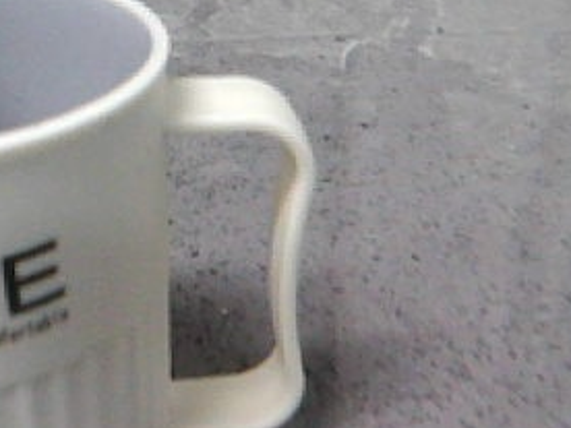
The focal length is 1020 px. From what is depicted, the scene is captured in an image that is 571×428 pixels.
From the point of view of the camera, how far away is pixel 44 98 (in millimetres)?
209

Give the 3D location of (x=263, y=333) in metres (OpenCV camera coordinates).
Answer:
(-0.006, 0.032, 0.269)

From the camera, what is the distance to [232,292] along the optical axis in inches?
11.19

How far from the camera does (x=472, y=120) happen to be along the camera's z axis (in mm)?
389

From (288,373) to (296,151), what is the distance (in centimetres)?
5.3

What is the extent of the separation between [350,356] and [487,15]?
27.0cm

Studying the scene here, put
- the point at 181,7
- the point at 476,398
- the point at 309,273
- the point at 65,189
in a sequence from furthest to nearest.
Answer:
the point at 181,7 > the point at 309,273 > the point at 476,398 > the point at 65,189

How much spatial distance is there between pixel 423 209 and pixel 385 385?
3.55 inches

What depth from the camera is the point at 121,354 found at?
0.577ft

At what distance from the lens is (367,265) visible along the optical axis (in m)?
0.299

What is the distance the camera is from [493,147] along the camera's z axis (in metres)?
0.370

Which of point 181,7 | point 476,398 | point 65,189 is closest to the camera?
point 65,189

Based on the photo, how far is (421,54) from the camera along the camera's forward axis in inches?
17.36

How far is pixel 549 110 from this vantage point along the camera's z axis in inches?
15.74

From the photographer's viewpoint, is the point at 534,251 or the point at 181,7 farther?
the point at 181,7

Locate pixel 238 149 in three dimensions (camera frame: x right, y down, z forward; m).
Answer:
(-0.016, -0.022, 0.358)

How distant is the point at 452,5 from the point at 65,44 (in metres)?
0.325

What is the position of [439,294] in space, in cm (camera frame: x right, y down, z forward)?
(4.4, 2.3, 28.9)

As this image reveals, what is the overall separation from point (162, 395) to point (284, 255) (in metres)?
0.037

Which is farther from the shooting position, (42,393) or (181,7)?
(181,7)

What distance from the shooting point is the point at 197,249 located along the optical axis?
0.302 m

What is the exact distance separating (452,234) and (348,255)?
0.036 metres

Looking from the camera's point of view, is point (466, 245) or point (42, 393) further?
point (466, 245)
